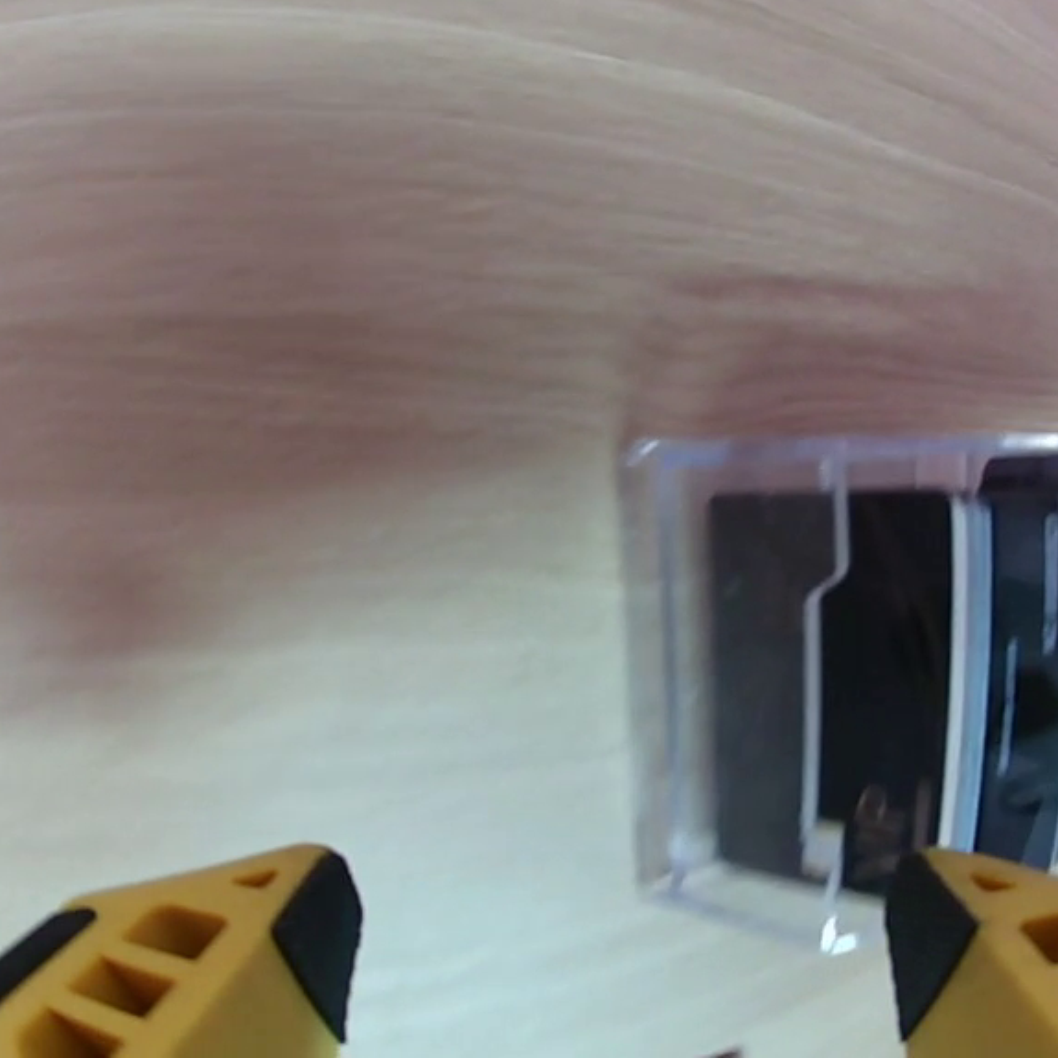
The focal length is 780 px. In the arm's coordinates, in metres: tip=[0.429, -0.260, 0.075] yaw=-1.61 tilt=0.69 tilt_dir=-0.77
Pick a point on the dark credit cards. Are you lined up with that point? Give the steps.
Dark credit cards: at (900, 657)
Where the gripper would land if lowered straight down: (462, 760)
Gap right in the image: about 0.069 m
Gap up in the image: about 0.022 m
Image right, in the arm's axes = (cos(yaw), sin(yaw)) = (cos(-1.61), sin(-1.61)) = (-0.039, -0.999)
Image up, in the arm's axes = (-sin(yaw), cos(yaw)) = (0.999, -0.039)
Move = gap right * image right + gap up * image up = 0.069 * (-0.039, -0.999) + 0.022 * (0.999, -0.039) = (0.019, -0.070) m
Target = tip + move = (0.429, -0.260) + (0.019, -0.070) = (0.448, -0.330) m
Distance to move = sqrt(0.019^2 + (-0.070)^2) = 0.073 m
Lined up (within 0.02 m)? 0.073 >= 0.02, so no
